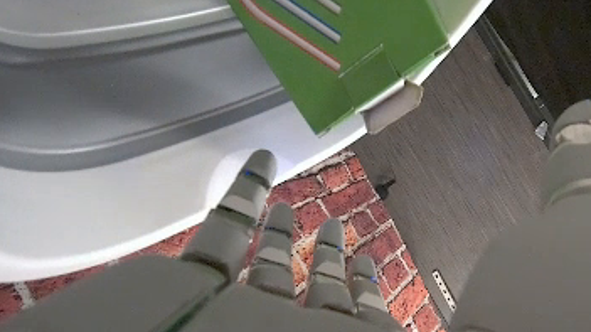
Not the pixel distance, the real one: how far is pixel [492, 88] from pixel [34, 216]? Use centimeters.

Looks like 163.7 cm.

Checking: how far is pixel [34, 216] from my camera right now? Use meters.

Roughly 0.180 m from the viewpoint.

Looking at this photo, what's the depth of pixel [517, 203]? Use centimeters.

The depth is 156.9 cm.

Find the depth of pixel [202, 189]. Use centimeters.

That's 22.4 cm.

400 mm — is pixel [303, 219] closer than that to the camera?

No

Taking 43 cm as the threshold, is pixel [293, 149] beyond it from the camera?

No

